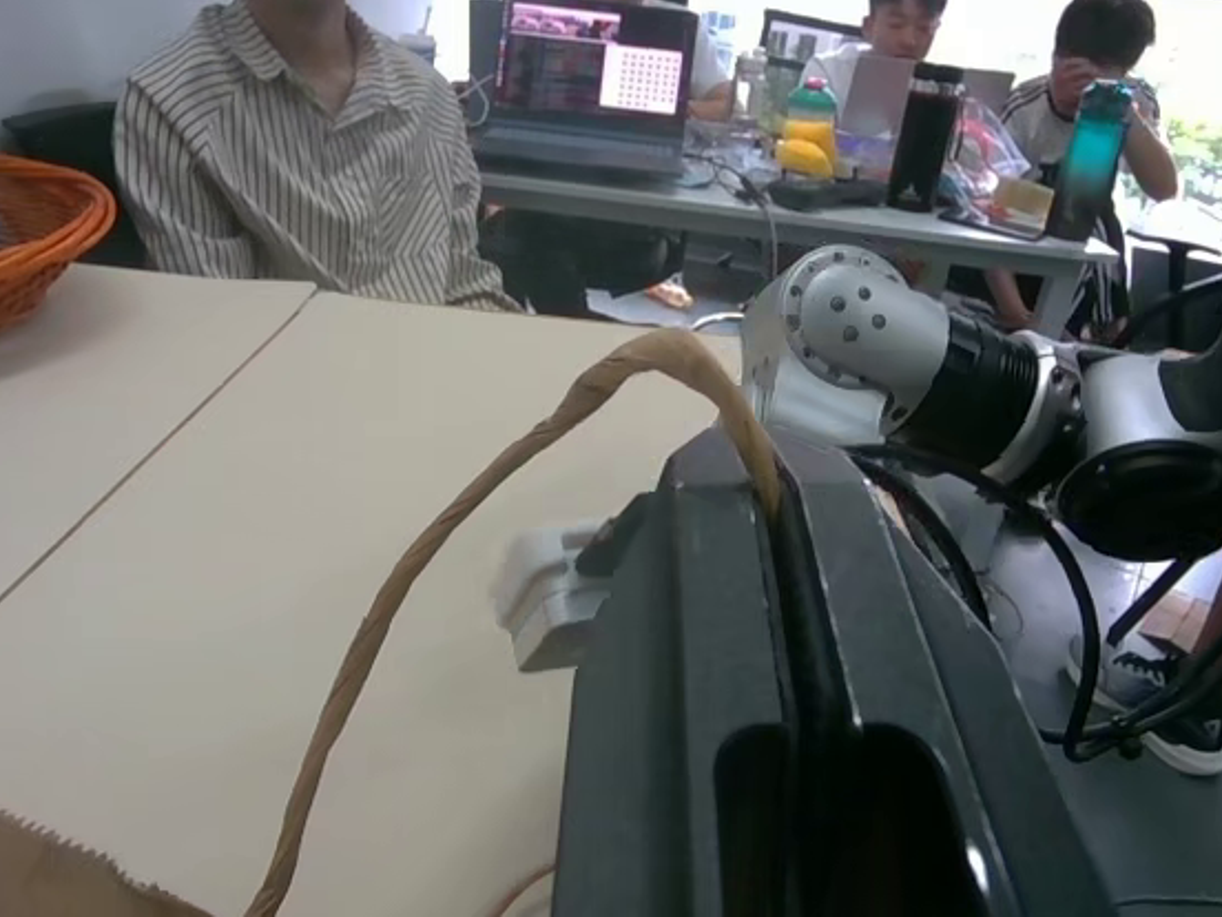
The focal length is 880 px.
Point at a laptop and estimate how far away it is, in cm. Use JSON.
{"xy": [592, 74], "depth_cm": 131.6}
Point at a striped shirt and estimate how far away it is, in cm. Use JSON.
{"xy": [246, 184], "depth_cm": 87.6}
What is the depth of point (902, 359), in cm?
33.4
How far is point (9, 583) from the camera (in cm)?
37.7
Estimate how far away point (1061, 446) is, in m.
0.342
